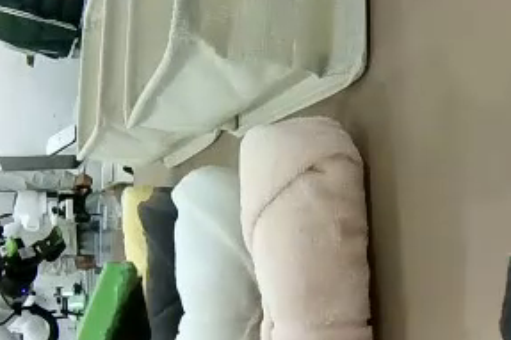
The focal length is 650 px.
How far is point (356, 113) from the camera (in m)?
0.438
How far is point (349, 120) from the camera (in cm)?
44.7
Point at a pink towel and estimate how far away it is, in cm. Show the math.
Location: (301, 166)
Edges: (262, 295), (367, 287)
Size in the image = sqrt((367 - 262)^2 + (295 - 287)^2) = 105 px
Physical size: about 6.4 cm
Depth = focal length * physical size / size in the image = 650 * 6.4 / 105 = 39.6 cm
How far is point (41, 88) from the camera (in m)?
4.428
